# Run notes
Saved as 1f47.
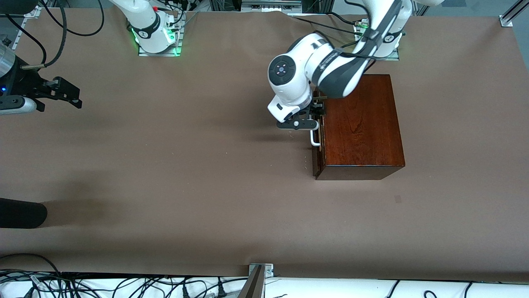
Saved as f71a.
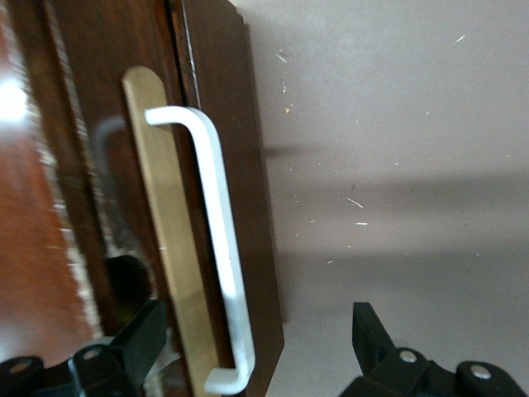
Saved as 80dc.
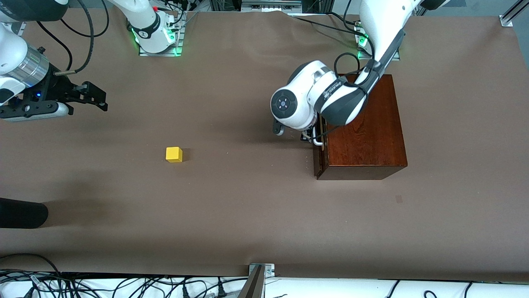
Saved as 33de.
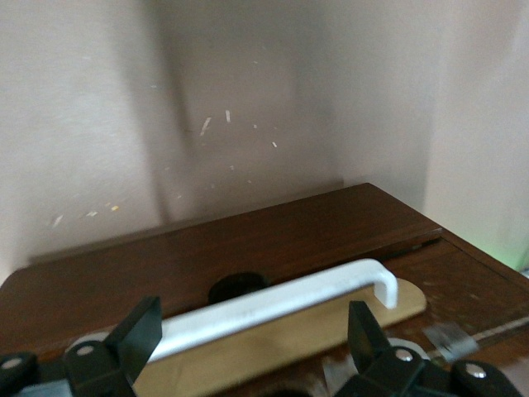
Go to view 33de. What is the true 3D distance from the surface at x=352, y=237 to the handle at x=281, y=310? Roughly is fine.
0.10 m
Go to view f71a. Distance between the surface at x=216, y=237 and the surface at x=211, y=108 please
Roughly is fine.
0.09 m
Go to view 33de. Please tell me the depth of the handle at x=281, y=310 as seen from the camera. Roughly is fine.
0.16 m
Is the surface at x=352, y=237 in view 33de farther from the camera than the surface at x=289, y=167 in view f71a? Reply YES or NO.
NO
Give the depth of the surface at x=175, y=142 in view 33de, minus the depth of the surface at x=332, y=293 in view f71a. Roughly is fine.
-0.06 m
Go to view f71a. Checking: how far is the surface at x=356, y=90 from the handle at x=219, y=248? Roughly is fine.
0.18 m
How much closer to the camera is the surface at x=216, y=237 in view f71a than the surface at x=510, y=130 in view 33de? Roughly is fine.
0.21 m
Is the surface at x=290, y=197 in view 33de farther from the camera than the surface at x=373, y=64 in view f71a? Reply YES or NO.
YES
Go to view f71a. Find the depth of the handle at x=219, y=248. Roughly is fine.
0.17 m
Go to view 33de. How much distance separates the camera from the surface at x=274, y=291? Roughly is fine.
0.17 m
